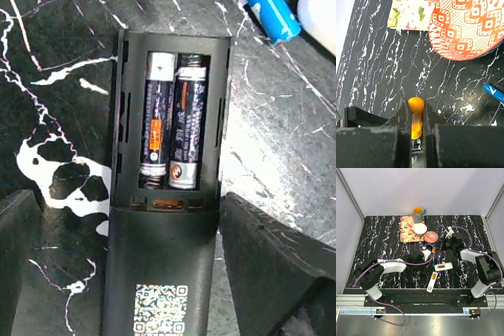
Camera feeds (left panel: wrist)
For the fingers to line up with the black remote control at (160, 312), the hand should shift 13 millimeters to the right.
